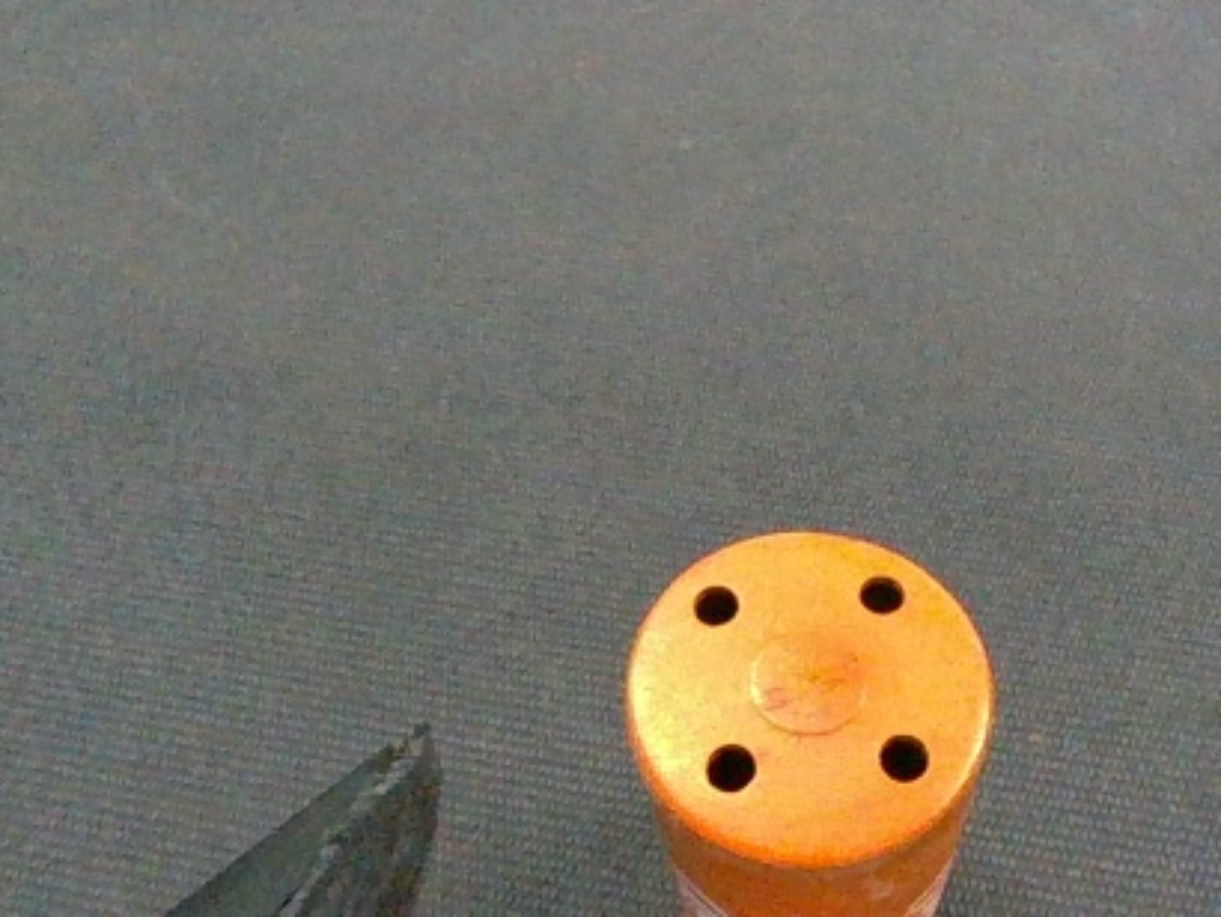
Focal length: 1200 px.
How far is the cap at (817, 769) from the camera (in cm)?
14.5
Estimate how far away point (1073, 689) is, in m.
0.237
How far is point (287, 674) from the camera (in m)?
0.239
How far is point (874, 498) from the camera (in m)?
0.266
